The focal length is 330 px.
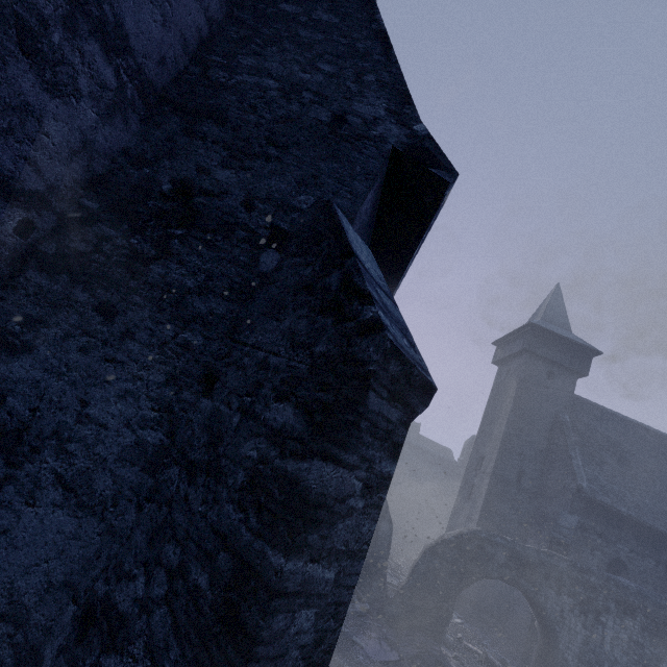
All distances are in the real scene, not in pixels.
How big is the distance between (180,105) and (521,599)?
68.4 ft

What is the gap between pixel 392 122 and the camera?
3.45 meters

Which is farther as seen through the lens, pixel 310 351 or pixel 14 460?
pixel 14 460

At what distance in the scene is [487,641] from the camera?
13242 millimetres

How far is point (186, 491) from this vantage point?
2105mm

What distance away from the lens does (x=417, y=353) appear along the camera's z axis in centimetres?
224

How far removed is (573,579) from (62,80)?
1572cm

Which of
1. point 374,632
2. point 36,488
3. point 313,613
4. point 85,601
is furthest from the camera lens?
point 374,632

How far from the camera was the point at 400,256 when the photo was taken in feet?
15.6

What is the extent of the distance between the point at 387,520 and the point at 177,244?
1246 cm

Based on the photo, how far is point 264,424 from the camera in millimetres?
1987

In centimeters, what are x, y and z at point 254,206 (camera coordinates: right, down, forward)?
(-73, -118, 311)

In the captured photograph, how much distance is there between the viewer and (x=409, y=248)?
14.6ft

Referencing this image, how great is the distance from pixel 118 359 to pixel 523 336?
861 inches

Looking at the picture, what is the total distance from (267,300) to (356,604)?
11703 millimetres

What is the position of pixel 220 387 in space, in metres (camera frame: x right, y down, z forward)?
(-0.84, 0.40, 2.46)

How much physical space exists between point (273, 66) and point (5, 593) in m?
5.11

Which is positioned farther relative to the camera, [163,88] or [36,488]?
[163,88]

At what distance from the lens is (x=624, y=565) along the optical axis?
1403 cm

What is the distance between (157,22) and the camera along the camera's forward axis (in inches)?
123

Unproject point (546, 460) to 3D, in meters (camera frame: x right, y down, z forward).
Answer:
(11.18, 6.64, 17.50)

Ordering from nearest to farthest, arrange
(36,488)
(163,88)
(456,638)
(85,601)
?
(85,601) → (36,488) → (163,88) → (456,638)

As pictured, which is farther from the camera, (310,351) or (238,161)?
(238,161)
